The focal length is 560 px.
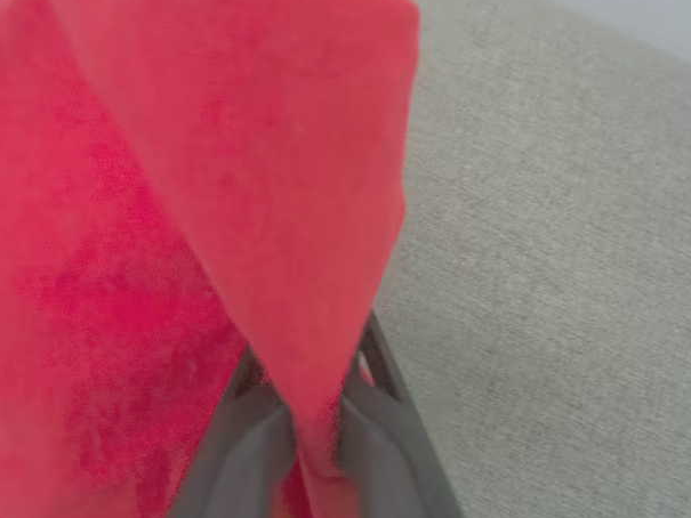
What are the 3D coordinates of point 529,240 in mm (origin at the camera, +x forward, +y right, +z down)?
(250, 79, -8)

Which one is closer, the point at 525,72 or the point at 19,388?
the point at 19,388

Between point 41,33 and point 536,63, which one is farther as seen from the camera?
point 536,63

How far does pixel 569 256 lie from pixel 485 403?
0.251 feet

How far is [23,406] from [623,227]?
248mm

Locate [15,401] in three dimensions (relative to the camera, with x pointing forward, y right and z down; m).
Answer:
(0.116, -0.070, 0.030)

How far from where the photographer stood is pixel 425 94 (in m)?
0.27

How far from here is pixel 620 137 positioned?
0.936 ft

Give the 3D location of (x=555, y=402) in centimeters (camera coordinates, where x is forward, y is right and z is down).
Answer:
(23.1, 8.1, 5.6)

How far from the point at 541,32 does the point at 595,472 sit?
0.717ft

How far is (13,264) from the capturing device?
0.376 ft

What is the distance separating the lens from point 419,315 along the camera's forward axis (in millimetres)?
228

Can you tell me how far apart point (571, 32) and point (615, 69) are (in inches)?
1.21

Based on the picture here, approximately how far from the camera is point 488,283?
0.24 metres

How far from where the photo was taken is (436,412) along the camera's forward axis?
0.717 feet

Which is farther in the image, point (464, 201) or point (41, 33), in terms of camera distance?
point (464, 201)

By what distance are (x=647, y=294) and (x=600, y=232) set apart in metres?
0.03

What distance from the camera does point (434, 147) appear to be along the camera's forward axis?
0.26 m

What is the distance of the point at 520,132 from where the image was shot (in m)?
0.27

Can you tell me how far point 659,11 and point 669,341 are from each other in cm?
31.8

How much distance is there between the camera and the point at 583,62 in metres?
0.30
